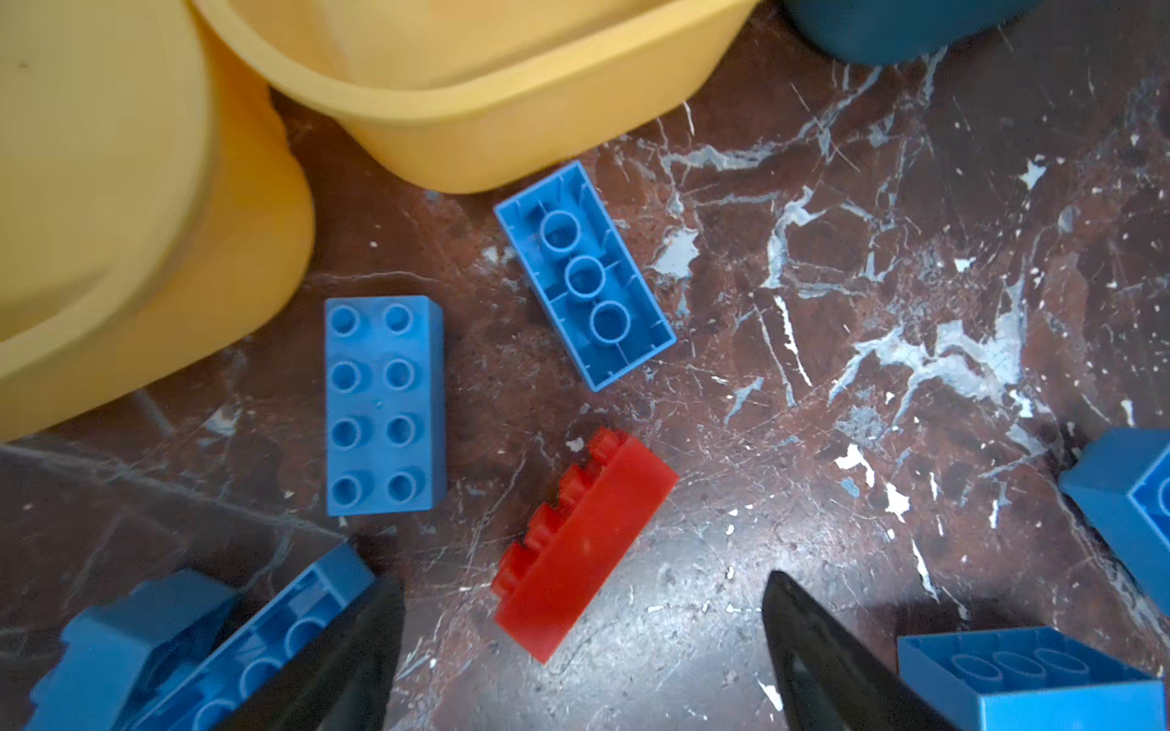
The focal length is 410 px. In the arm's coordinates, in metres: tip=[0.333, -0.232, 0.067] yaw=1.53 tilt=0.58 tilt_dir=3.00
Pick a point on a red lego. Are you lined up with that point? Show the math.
Red lego: at (554, 572)
Going straight down, the gripper lands at: (574, 561)
Offset right in the image ~ -0.006 m
Offset up in the image ~ -0.002 m
Image right, in the arm's axes = (cos(yaw), sin(yaw)) = (cos(1.53), sin(1.53)) = (0.041, 0.999)
Image up, in the arm's axes = (-sin(yaw), cos(yaw)) = (-0.999, 0.041)
Move = offset right * image right + offset up * image up = -0.006 * (0.041, 0.999) + (-0.002) * (-0.999, 0.041) = (0.002, -0.006) m
New position = tip + move = (0.333, -0.232) + (0.002, -0.006) = (0.335, -0.238) m
Distance to move = sqrt(0.002**2 + (-0.006)**2) = 0.006 m
Lined up (within 0.02 m)? 0.006 < 0.02, so yes
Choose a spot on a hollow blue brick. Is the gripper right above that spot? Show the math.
Hollow blue brick: at (253, 653)
Going straight down, the gripper lands at: (574, 561)
Offset right in the image ~ -0.095 m
Offset up in the image ~ -0.026 m
Image right, in the arm's axes = (cos(yaw), sin(yaw)) = (cos(1.53), sin(1.53)) = (0.041, 0.999)
Image up, in the arm's axes = (-sin(yaw), cos(yaw)) = (-0.999, 0.041)
Move = offset right * image right + offset up * image up = -0.095 * (0.041, 0.999) + (-0.026) * (-0.999, 0.041) = (0.022, -0.096) m
New position = tip + move = (0.333, -0.232) + (0.022, -0.096) = (0.355, -0.328) m
Distance to move = sqrt(0.022**2 + (-0.096)**2) = 0.098 m
Lined up (within 0.02 m)? 0.098 >= 0.02, so no
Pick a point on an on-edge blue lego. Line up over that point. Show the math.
On-edge blue lego: at (587, 280)
Going straight down, the gripper lands at: (574, 561)
Offset right in the image ~ 0.005 m
Offset up in the image ~ 0.082 m
Image right, in the arm's axes = (cos(yaw), sin(yaw)) = (cos(1.53), sin(1.53)) = (0.041, 0.999)
Image up, in the arm's axes = (-sin(yaw), cos(yaw)) = (-0.999, 0.041)
Move = offset right * image right + offset up * image up = 0.005 * (0.041, 0.999) + 0.082 * (-0.999, 0.041) = (-0.082, 0.008) m
New position = tip + move = (0.333, -0.232) + (-0.082, 0.008) = (0.251, -0.224) m
Distance to move = sqrt((-0.082)**2 + 0.008**2) = 0.082 m
Lined up already (within 0.02 m)? 0.082 >= 0.02, so no
